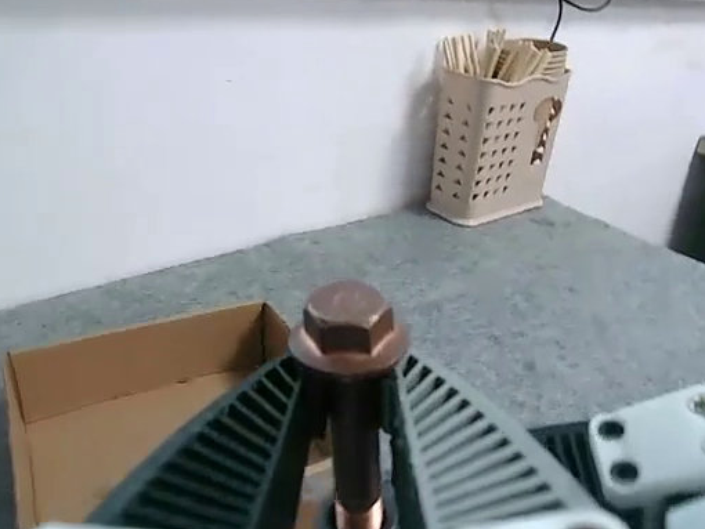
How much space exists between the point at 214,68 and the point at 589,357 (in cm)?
36.1

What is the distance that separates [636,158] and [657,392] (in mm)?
561

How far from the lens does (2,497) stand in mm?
325

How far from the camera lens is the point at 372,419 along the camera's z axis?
0.387ft

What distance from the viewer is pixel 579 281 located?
57.0cm

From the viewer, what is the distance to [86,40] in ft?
1.385

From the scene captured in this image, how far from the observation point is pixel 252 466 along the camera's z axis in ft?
0.316

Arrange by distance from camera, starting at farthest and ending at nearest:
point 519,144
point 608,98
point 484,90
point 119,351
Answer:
point 608,98 → point 519,144 → point 484,90 → point 119,351

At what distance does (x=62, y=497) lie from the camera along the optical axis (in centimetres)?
32.5

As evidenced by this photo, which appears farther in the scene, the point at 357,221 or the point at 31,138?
the point at 357,221

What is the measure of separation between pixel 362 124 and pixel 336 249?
0.121 m

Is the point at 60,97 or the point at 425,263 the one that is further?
the point at 425,263

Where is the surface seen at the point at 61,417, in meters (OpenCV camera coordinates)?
(-0.171, 0.090, 0.374)

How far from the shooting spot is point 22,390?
35.9 centimetres

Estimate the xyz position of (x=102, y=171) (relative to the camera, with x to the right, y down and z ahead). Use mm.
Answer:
(-185, -69, 469)

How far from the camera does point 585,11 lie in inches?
27.21

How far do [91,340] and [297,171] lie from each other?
26.2 cm

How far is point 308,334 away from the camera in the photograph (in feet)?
0.389

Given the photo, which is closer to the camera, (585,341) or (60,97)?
(60,97)

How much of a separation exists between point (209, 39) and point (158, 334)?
22.7 centimetres

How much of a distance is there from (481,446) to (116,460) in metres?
0.310

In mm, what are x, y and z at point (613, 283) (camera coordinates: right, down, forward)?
(239, 18, 569)

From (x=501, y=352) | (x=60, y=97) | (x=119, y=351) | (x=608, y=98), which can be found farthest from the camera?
(x=608, y=98)
